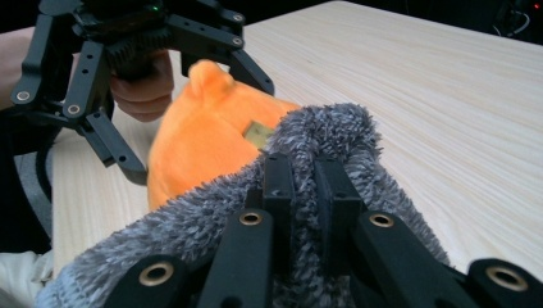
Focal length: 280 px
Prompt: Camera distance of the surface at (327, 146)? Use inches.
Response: 3.7 in

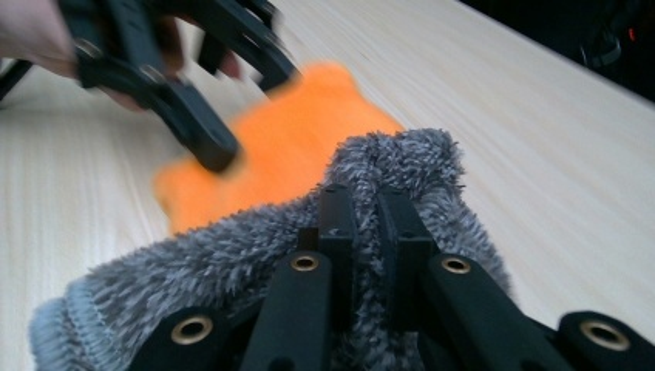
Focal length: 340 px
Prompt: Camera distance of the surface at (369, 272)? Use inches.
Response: 3.2 in

